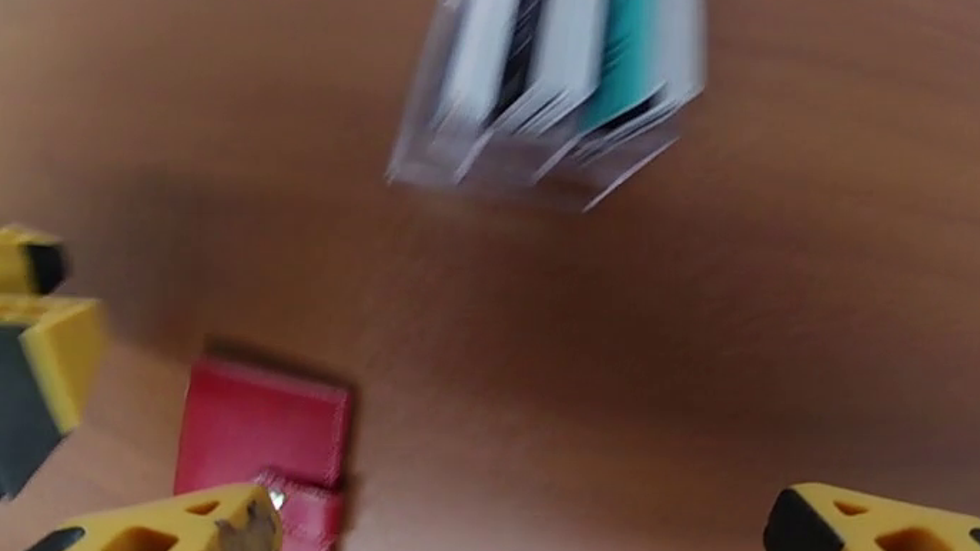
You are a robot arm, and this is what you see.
[request] How far forward is the wallet @ [264, 420], measured from the fingertips along where the gripper points? Report lengths in inches. Number only.
[reply] 3.9
[request] From the wrist camera, does the wallet @ [264, 420] show up left or right of the gripper?
[reply] left
